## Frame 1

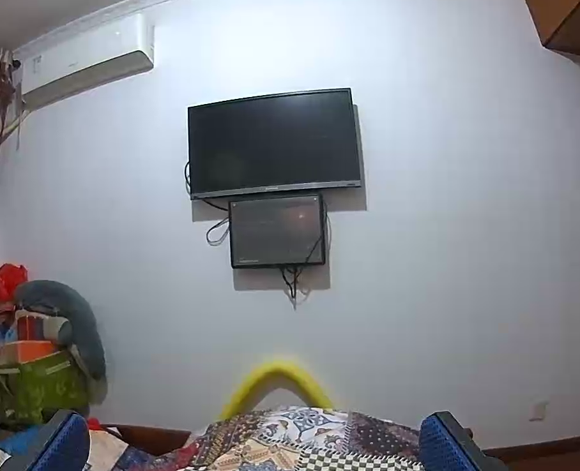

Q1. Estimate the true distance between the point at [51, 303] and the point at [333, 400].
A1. 140 cm

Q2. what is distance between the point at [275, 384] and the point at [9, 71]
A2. 245 cm

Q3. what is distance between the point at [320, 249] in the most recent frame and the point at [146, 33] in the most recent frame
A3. 140 cm

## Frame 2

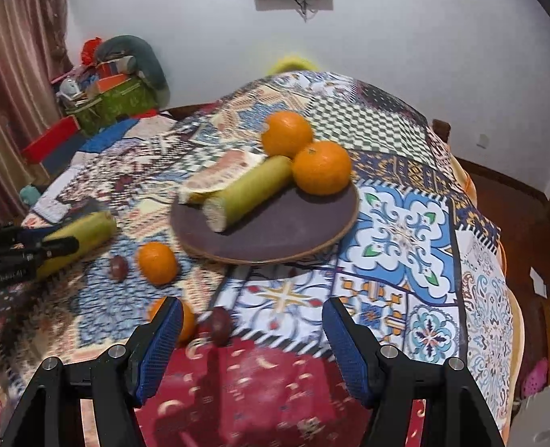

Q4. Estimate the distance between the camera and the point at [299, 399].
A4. 12 cm

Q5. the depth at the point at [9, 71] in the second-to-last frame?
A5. 190 cm

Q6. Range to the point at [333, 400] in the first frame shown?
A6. 161 cm

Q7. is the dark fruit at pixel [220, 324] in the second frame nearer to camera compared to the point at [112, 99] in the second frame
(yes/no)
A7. Yes

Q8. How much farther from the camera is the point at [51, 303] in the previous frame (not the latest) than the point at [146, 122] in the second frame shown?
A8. 72 cm

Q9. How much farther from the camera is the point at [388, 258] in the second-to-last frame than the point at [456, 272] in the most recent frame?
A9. 141 cm

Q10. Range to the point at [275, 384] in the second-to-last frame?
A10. 162 cm

